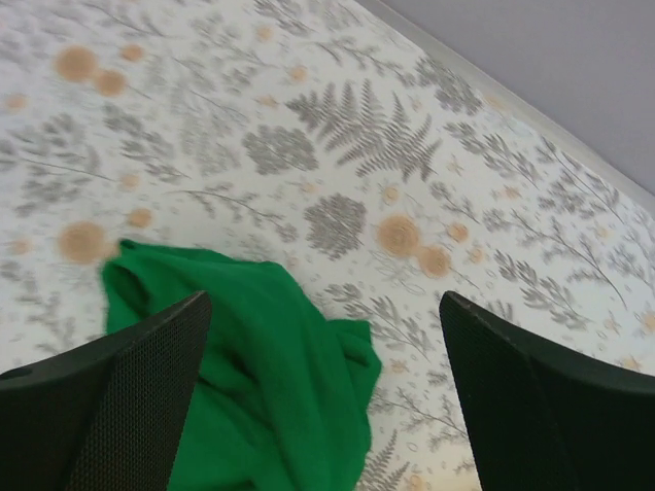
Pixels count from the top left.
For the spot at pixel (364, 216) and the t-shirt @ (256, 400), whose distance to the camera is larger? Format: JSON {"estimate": "spot at pixel (364, 216)"}
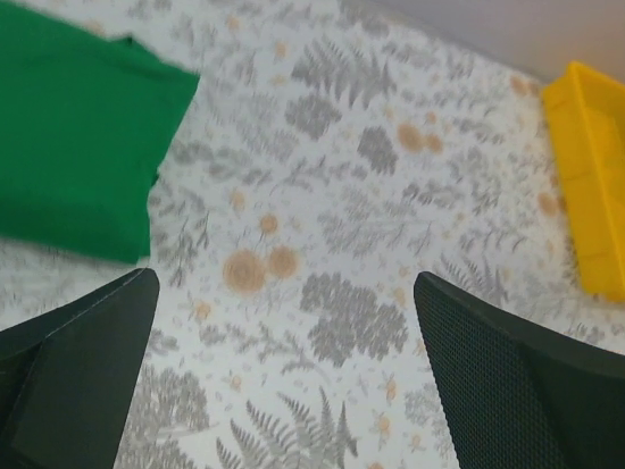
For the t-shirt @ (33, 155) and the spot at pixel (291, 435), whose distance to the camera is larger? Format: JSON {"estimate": "spot at pixel (291, 435)"}
